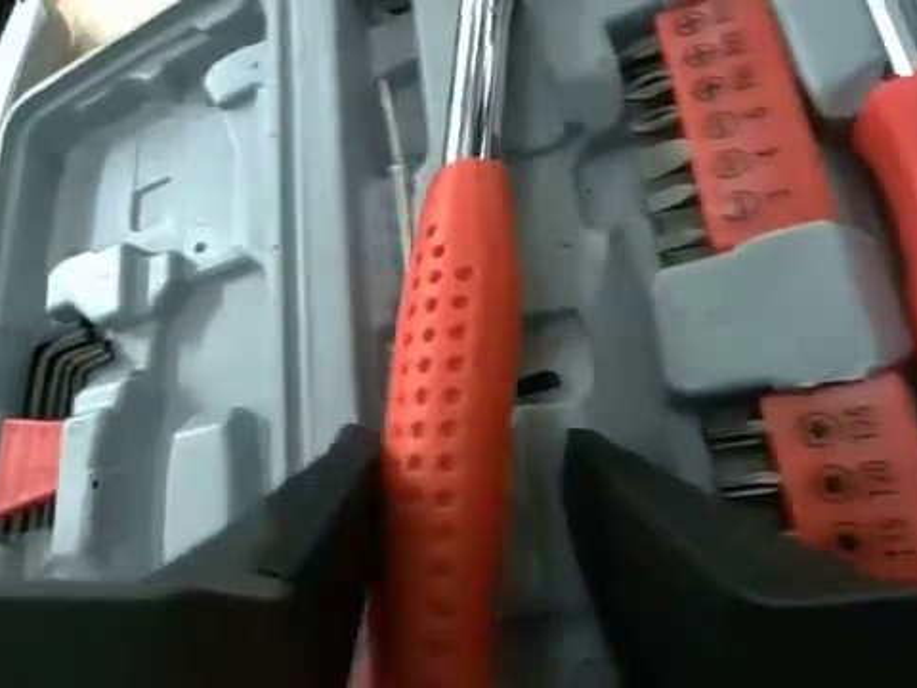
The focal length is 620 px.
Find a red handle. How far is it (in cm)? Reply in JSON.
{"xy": [459, 312], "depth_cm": 9.0}
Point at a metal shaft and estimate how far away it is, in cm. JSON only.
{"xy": [476, 75], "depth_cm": 10.9}
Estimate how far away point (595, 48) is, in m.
0.114
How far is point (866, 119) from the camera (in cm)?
8.7
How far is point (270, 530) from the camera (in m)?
0.068
